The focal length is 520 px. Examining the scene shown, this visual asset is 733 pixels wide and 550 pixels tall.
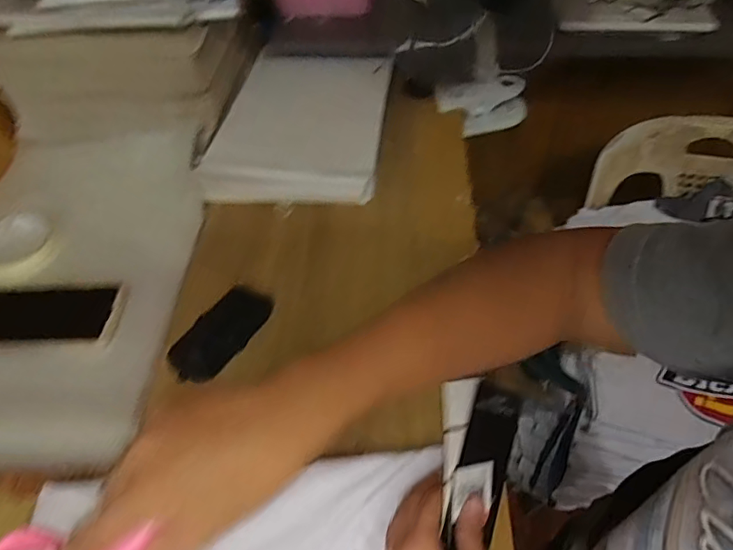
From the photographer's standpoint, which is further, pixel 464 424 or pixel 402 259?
pixel 402 259

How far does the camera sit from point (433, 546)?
1.031 feet

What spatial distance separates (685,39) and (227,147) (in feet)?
2.255

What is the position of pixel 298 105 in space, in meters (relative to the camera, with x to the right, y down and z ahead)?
(-0.095, -0.238, 0.730)

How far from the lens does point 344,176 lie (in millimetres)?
637

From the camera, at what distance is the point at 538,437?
0.781 meters

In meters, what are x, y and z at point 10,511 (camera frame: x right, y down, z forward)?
(-0.288, 0.191, 0.433)

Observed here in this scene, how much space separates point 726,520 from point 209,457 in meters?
0.217

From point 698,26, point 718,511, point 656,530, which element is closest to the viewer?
point 718,511

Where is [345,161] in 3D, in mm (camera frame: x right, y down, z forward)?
(-26, -143, 654)

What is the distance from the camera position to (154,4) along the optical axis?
60.3 centimetres

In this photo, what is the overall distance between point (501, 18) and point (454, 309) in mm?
578

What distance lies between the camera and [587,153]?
107.5cm

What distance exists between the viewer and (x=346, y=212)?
631mm

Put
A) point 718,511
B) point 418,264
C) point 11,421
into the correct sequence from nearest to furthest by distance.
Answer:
point 718,511, point 11,421, point 418,264

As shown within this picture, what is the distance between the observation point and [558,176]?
3.736ft

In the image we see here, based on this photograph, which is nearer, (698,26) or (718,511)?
(718,511)

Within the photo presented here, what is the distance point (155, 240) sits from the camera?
63.4 cm

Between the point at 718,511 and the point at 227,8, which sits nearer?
the point at 718,511

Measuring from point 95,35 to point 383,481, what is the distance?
0.586 metres

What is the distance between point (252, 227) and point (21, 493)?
0.346 metres

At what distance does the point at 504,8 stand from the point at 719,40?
0.345m

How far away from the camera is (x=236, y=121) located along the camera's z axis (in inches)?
27.15
